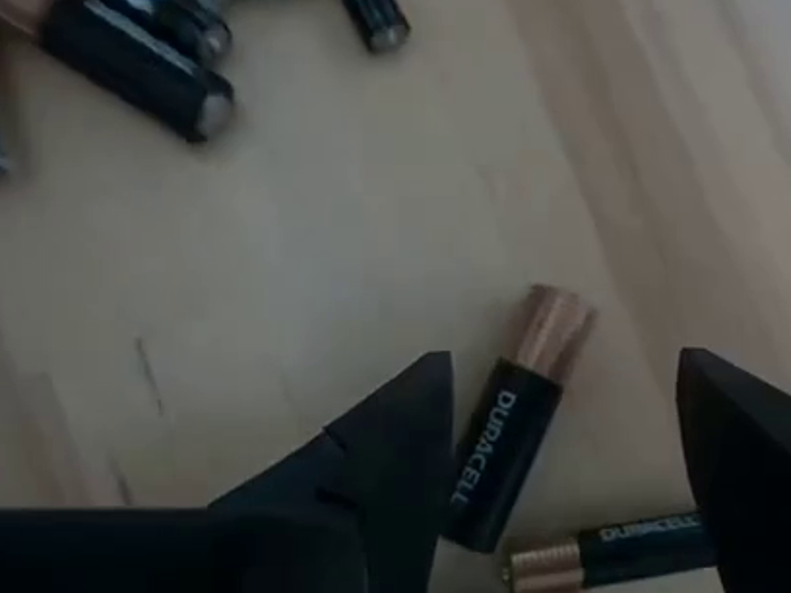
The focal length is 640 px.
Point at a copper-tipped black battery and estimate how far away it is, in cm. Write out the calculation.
Pixel: (501, 440)
Opposite edges: (458, 541), (567, 291)
Size in the image = √((567 − 458)² + (541 − 291)²) = 273 px
Physical size ≈ 5.0 cm
Distance = focal length × physical size / size in the image = 640 × 5.0 / 273 = 11.7 cm
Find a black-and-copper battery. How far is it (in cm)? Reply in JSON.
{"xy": [179, 22], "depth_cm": 12.1}
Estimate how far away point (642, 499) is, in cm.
12.7
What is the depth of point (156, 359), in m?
0.12
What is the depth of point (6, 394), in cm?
11.3
